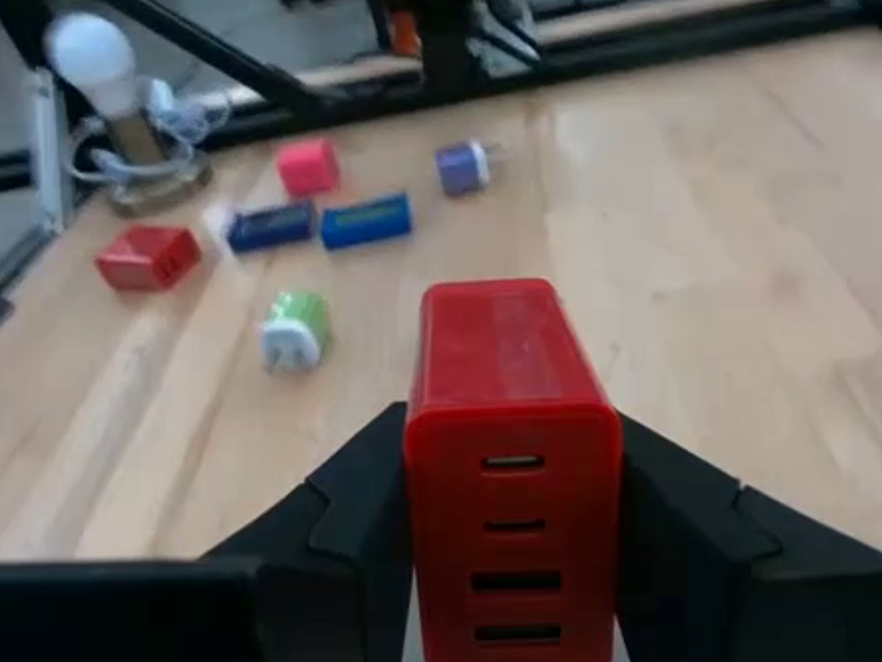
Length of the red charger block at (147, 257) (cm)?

Maybe 6.9 cm.

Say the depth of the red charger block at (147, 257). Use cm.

Maybe 43.9 cm.

